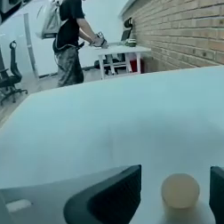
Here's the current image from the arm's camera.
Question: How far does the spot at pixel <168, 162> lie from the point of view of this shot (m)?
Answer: 0.146 metres

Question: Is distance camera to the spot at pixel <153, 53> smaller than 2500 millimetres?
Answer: yes

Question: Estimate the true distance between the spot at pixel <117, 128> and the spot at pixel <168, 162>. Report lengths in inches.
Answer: 4.1 inches

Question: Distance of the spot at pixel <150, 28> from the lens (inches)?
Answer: 54.9 inches

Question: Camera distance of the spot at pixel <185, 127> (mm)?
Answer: 188 millimetres

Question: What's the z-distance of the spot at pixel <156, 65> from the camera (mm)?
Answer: 1411 millimetres

